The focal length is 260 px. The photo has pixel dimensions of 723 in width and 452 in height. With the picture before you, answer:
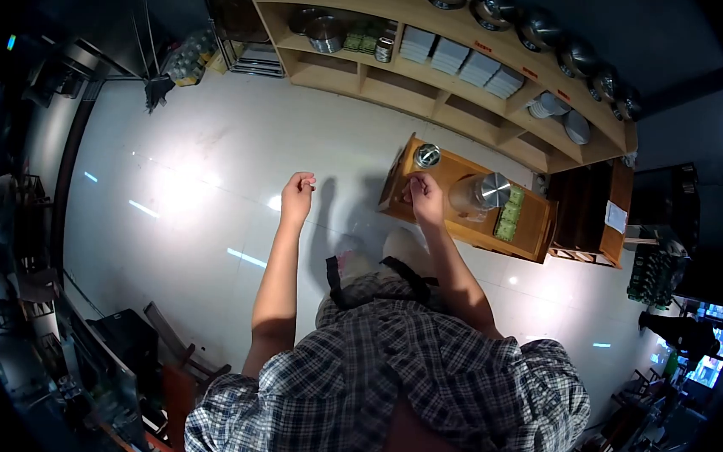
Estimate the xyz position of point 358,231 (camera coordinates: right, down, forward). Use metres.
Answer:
(-0.017, 0.031, 1.472)

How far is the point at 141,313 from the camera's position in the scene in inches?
55.48

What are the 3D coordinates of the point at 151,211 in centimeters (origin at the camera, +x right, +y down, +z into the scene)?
(-159.2, -9.2, 149.4)

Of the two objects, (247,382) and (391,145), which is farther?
(391,145)

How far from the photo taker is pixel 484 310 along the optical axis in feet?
1.360

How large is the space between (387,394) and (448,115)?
5.146ft

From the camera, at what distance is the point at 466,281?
0.432m

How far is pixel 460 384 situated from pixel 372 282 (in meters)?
0.328

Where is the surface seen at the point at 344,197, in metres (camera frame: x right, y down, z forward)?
(-0.096, -0.157, 1.446)

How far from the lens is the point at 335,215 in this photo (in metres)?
1.462

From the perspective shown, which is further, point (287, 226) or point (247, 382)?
point (287, 226)

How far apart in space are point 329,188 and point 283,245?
1.041m

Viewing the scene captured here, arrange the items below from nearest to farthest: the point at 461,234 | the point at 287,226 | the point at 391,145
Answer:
the point at 287,226, the point at 461,234, the point at 391,145

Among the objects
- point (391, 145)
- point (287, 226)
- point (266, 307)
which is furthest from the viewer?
point (391, 145)

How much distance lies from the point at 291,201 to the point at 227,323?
4.852 ft

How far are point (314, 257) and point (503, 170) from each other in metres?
1.325

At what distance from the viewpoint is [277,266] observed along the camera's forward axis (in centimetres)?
44.5

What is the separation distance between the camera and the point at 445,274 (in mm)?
449

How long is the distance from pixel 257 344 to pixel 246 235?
4.154 ft

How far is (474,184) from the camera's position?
670 mm

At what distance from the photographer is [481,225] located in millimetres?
841

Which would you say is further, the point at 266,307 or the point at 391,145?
the point at 391,145

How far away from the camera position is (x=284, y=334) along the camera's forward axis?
0.405m
